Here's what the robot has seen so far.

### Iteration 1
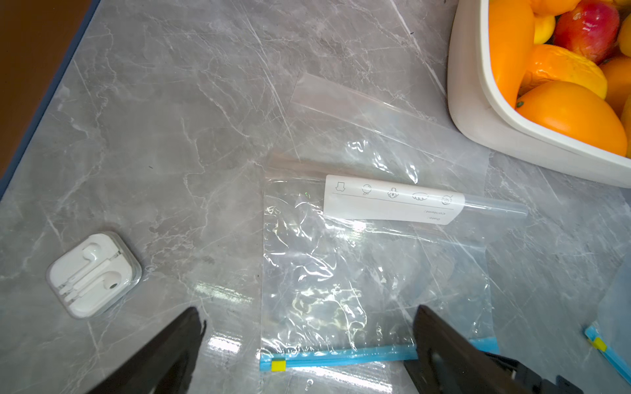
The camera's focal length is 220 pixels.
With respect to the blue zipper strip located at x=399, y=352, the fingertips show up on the left side of the frame.
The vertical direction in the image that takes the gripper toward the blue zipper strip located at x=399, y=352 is down.
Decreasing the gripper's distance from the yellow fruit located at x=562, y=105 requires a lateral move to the right.

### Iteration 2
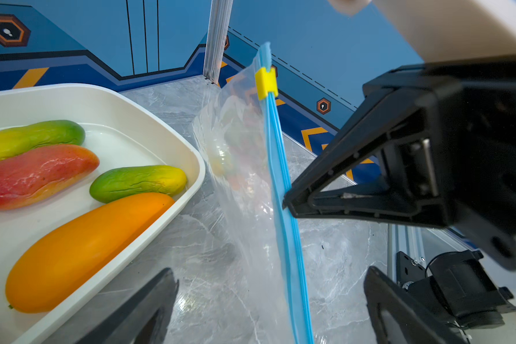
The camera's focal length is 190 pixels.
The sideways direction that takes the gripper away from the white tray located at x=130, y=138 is right.
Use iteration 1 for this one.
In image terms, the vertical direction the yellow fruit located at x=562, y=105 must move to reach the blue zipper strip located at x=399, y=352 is down.
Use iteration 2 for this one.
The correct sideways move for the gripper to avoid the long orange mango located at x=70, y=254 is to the right.
